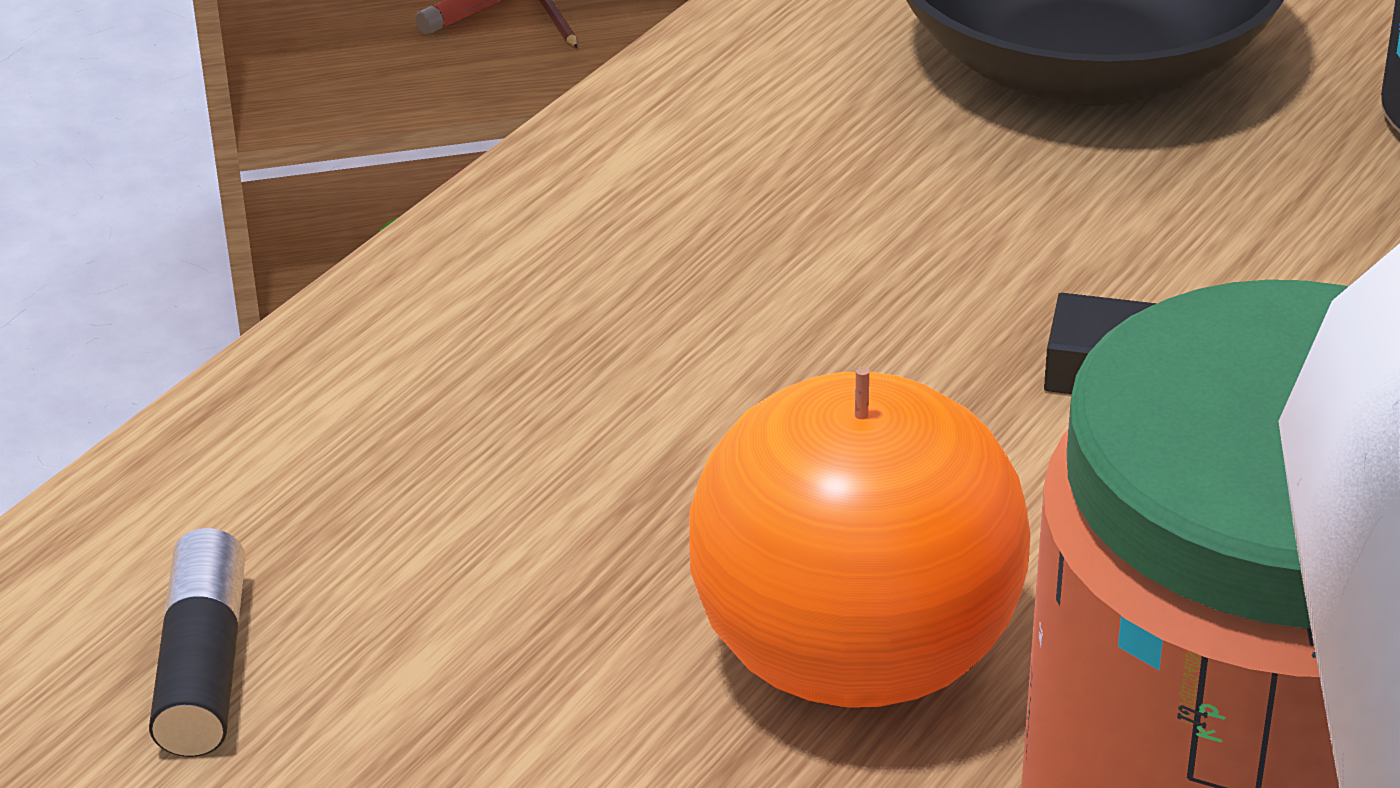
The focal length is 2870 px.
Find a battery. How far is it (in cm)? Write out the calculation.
Location: (198, 644)
Edges: (161, 637), (235, 647)
Span in the image = sqrt((235 - 161)^2 + (647 - 637)^2) = 75 px
True span ≈ 1.4 cm
Depth = focal length * true span / span in the image = 2870 * 1.4 / 75 = 53.6 cm
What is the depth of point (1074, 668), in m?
0.459
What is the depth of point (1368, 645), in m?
0.333
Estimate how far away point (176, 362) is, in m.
2.153
